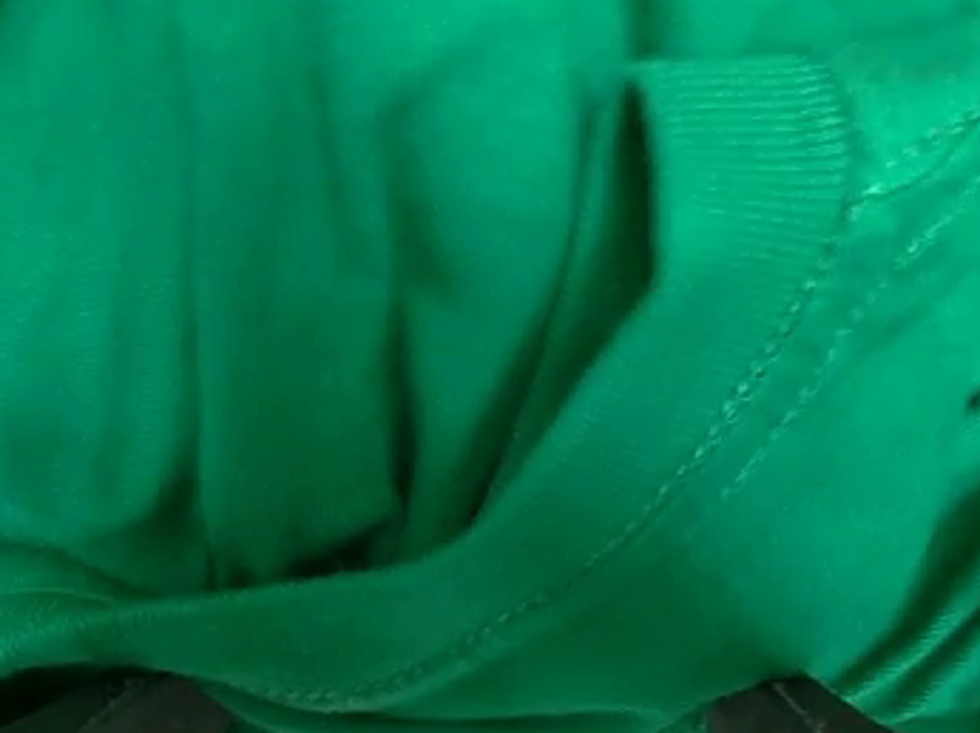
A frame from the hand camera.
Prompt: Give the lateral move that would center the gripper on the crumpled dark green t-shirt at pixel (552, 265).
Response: 11 mm right.

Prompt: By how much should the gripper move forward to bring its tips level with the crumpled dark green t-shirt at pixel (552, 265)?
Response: 13 mm.

